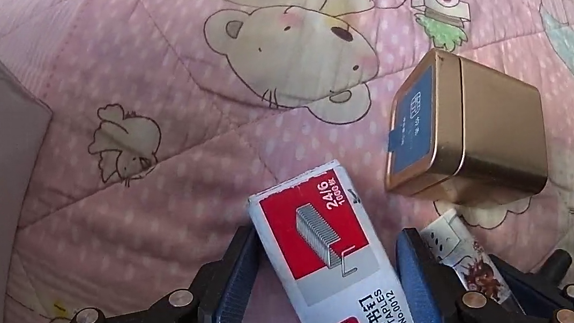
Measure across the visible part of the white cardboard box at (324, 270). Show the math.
Actual size ≈ 3.7 cm
Edges: (285, 290), (380, 243)
Size in pixels = √((380 - 285)² + (290 - 243)²) = 106 px
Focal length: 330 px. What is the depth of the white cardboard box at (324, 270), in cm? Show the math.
Distance = focal length · actual size / size in pixels = 330 · 3.7 / 106 = 11.5 cm
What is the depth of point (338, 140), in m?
0.14
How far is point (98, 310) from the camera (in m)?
0.07
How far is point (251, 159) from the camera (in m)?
0.13
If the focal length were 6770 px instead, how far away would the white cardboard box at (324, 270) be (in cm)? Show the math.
Distance = focal length · actual size / size in pixels = 6770 · 3.7 / 106 = 236.3 cm
